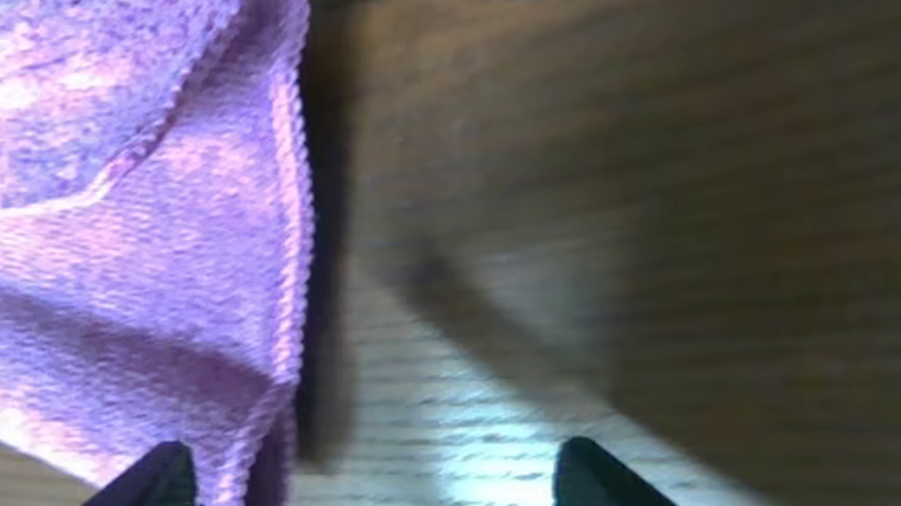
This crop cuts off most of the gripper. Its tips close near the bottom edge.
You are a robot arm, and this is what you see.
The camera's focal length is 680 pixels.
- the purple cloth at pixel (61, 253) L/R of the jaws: left
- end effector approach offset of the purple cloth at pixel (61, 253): 6.7 cm
